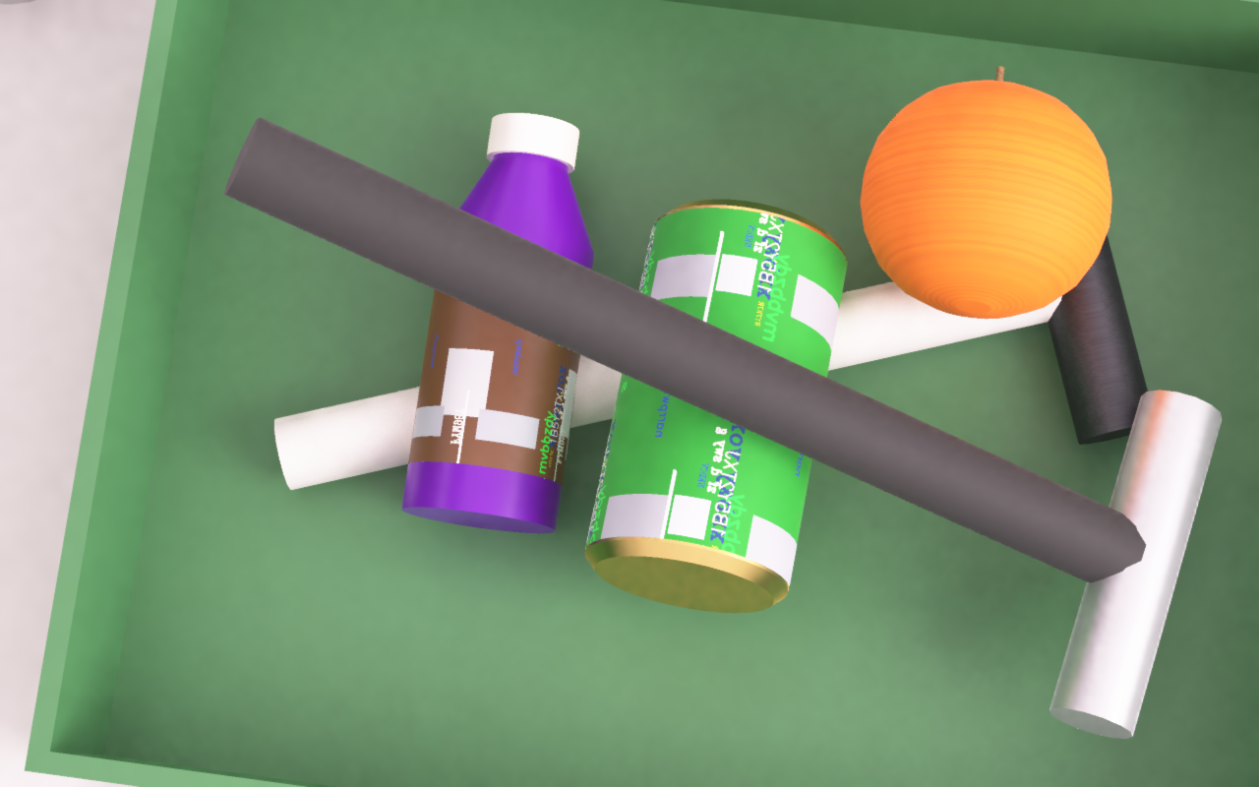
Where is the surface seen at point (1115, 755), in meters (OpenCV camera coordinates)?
(0.163, 0.121, 0.823)

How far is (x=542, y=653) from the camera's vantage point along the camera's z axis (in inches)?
32.77

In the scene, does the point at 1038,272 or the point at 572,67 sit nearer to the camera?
the point at 1038,272

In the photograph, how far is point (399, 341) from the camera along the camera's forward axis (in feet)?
2.791

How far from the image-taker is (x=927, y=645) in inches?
32.68

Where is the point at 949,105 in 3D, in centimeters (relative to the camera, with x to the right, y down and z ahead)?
(10.0, -9.0, 76.9)

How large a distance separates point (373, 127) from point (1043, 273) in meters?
0.246

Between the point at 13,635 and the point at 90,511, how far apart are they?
9.4 cm

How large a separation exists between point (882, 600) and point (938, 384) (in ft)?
0.252

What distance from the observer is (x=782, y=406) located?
2.446 feet

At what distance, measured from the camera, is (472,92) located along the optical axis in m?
0.864

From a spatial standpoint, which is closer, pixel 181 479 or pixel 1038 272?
pixel 1038 272

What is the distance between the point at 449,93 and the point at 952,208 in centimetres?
20.1

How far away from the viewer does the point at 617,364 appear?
2.422ft

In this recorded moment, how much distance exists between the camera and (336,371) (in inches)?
33.44

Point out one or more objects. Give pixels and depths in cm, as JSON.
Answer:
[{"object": "bottle", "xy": [497, 366], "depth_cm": 79.6}]

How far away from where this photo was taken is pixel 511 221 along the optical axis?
2.640ft
